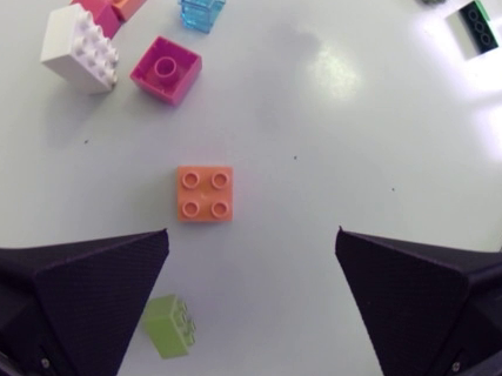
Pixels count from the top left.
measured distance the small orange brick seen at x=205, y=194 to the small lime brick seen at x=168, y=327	3 inches
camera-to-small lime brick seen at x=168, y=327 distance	5 inches
